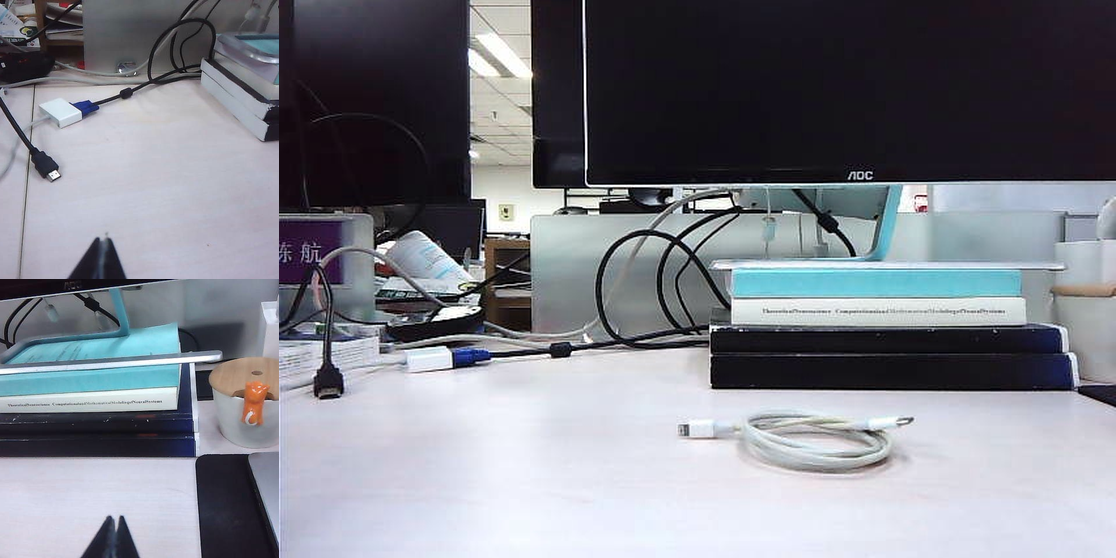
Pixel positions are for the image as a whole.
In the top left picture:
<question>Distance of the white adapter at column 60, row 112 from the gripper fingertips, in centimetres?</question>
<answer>approx. 32.0 centimetres</answer>
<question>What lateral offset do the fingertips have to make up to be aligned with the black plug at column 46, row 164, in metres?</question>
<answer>0.085 metres to the left</answer>
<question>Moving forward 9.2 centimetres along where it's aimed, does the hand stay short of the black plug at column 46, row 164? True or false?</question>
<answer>true</answer>
